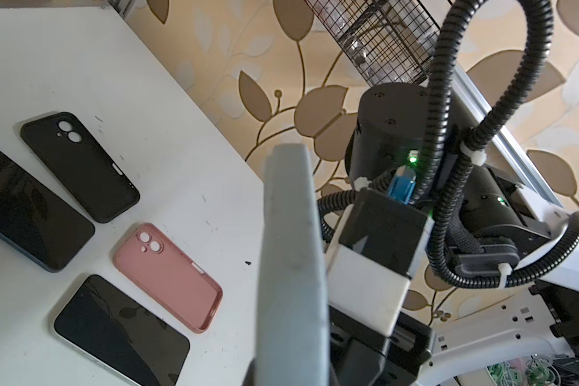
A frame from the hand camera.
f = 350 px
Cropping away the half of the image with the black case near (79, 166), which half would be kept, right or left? right
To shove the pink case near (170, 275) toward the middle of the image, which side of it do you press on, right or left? left
